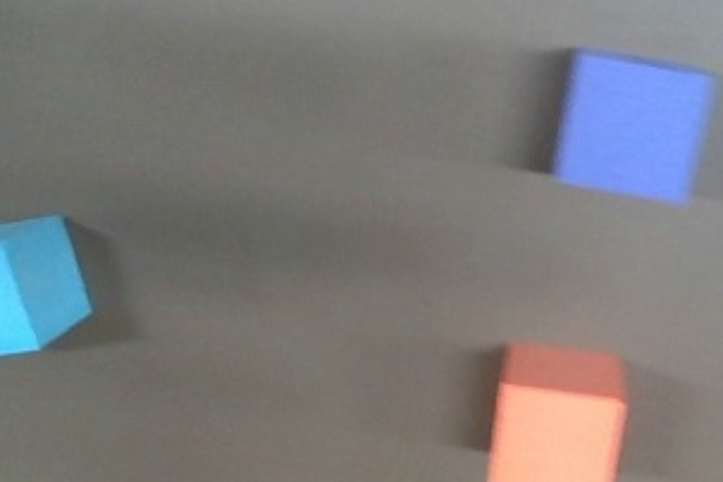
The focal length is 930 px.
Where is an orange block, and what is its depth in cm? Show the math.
Position in the image: (559, 413)
Edge pixels: (497, 415), (620, 431)
Size in pixels = √((620 − 497)² + (431 − 415)²) = 124 px
True size ≈ 6.3 cm
Depth = focal length × true size / size in pixels = 930 × 6.3 / 124 = 47.2 cm
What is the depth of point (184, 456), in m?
0.576
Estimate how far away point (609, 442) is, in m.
0.475
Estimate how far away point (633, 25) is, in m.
0.469
